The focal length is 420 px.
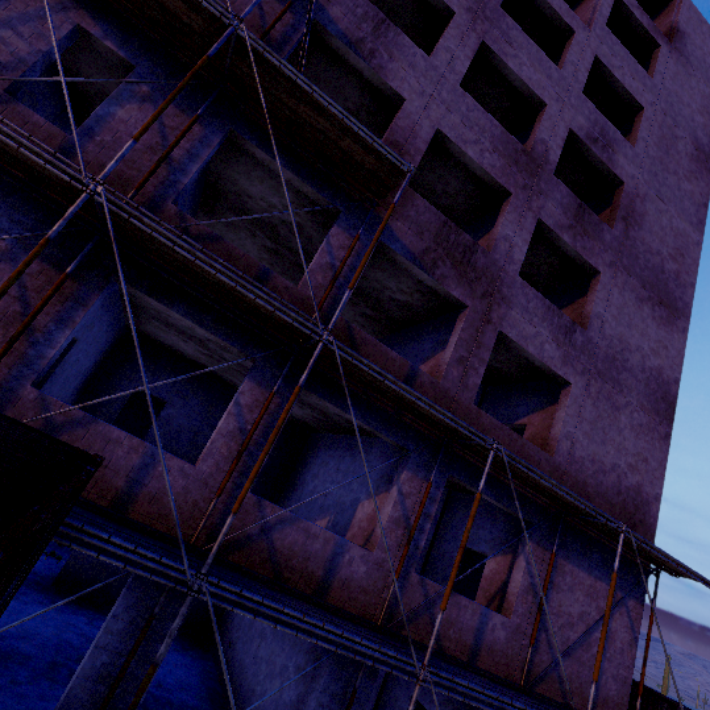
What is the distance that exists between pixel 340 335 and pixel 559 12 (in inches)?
581

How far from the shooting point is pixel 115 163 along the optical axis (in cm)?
589

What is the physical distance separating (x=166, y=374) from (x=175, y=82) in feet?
31.4

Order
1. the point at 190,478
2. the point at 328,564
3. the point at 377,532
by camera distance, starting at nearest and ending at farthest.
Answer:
the point at 190,478, the point at 328,564, the point at 377,532

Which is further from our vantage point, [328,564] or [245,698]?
[245,698]

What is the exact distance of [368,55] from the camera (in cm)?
1054

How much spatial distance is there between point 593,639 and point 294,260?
13.2 m

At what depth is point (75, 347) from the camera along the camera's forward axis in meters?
9.36

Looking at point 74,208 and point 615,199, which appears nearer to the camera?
point 74,208

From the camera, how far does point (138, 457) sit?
7.06 m

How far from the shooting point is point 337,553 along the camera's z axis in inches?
330

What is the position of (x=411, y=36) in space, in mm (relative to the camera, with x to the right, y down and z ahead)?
(1853, -10578, 13748)

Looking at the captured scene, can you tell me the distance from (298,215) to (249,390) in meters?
5.49

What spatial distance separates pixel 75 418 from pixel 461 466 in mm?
7913

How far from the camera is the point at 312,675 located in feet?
29.3

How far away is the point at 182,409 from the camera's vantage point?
14.8m

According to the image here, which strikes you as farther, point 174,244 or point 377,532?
point 377,532

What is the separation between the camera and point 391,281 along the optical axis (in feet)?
40.0

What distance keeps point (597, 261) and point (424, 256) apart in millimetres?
6638

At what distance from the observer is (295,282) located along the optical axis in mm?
14870

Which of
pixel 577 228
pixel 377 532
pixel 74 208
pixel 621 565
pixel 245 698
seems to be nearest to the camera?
pixel 74 208

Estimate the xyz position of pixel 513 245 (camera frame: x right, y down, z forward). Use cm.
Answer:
(439, -308, 1187)

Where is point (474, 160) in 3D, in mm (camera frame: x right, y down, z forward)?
(3308, -5435, 11696)
